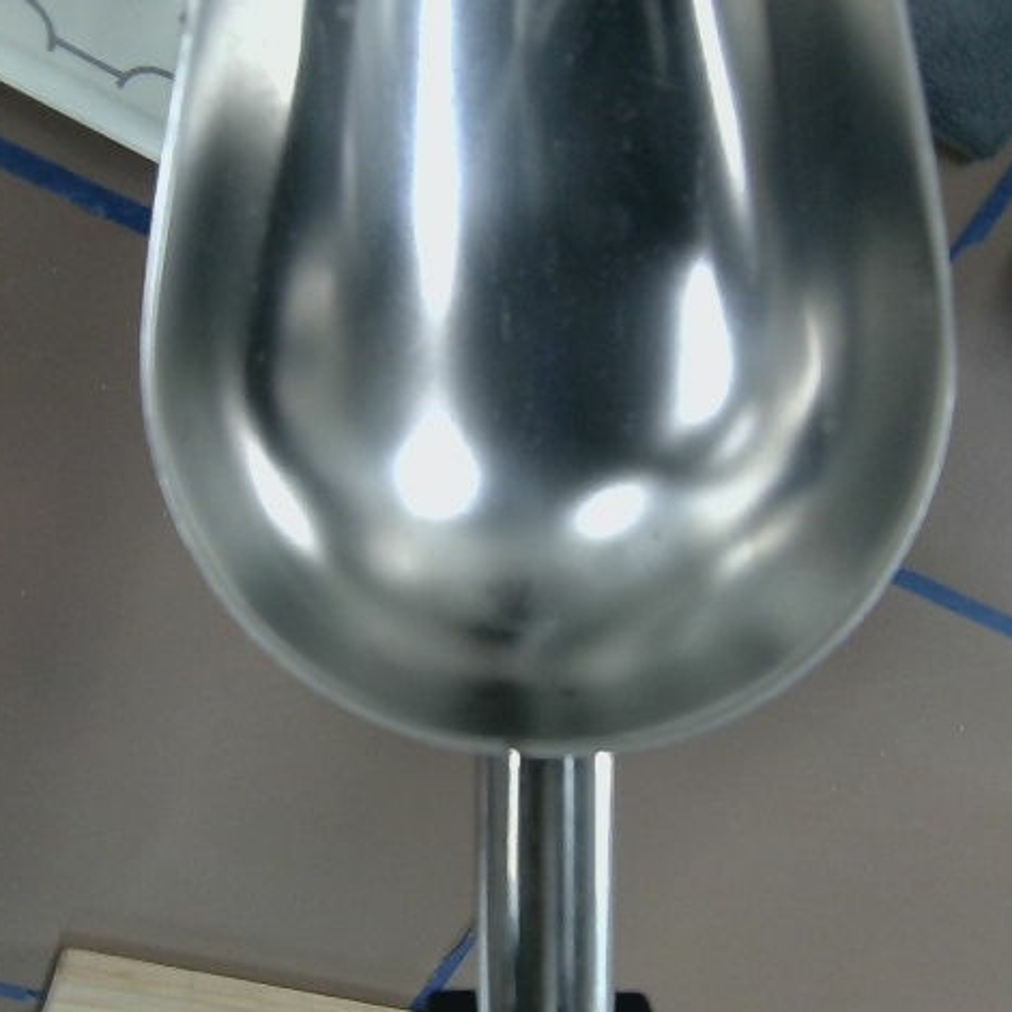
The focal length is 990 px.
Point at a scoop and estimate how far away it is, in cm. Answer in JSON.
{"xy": [546, 366], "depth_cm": 15.2}
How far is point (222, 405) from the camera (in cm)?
15.0
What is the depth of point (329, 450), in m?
0.152
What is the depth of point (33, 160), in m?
0.348
